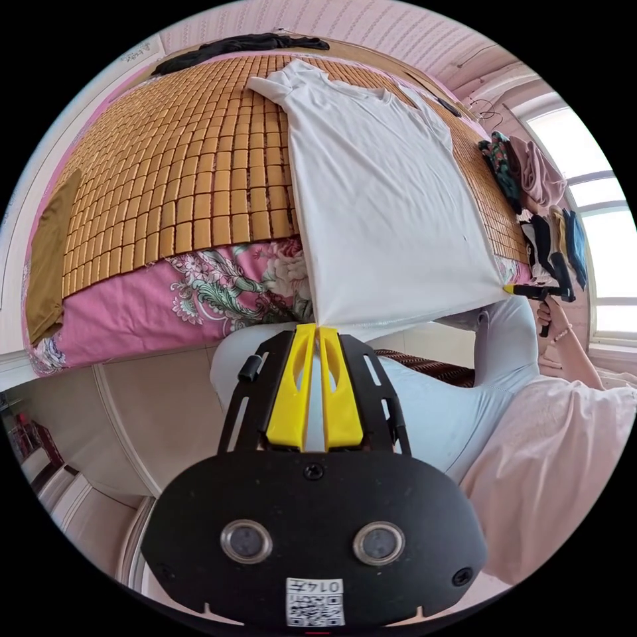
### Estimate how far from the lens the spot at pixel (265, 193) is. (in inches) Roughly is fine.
9 inches or so.

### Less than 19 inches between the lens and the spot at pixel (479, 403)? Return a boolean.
True

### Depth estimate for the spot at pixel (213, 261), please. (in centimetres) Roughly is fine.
About 21 centimetres from the camera.

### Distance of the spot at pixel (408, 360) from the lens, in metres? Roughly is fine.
Roughly 0.64 metres from the viewpoint.

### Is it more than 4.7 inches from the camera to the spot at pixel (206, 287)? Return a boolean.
True

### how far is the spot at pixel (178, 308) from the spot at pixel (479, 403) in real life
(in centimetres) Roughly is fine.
The distance is about 51 centimetres.

